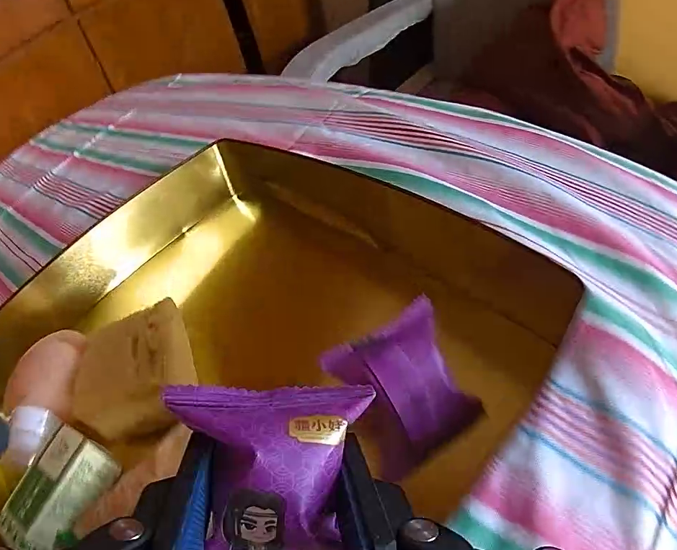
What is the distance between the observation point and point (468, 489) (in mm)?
170

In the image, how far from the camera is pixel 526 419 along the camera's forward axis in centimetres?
18.7

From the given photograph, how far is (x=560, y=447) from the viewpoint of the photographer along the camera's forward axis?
173 millimetres

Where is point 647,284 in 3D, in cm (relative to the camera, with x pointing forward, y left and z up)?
(22.2, -18.9, 0.1)

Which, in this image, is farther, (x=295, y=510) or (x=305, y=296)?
(x=305, y=296)

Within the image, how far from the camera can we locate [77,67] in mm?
702

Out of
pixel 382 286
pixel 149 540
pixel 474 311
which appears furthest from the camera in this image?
pixel 382 286

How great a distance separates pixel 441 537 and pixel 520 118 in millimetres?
621

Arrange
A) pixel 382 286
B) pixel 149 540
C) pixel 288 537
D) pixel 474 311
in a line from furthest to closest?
1. pixel 382 286
2. pixel 474 311
3. pixel 288 537
4. pixel 149 540

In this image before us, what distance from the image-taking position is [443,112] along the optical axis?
381mm

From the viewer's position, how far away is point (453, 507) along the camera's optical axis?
166mm

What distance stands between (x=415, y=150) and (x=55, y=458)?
32.3 cm

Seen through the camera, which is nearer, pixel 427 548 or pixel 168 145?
pixel 427 548

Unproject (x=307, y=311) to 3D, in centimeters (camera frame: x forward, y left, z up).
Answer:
(25.2, 1.8, -2.1)

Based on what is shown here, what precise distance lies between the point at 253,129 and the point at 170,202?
15.5cm

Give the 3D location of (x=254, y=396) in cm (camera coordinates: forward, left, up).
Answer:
(10.7, 2.1, -3.1)

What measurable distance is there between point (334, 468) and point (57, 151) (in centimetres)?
64.1

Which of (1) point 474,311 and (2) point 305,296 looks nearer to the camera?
(1) point 474,311

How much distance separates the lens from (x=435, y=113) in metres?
0.382

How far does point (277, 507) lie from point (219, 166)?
0.283 meters

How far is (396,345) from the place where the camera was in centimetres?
17.7

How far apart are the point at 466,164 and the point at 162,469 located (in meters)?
0.284

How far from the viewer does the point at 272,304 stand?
0.261 meters
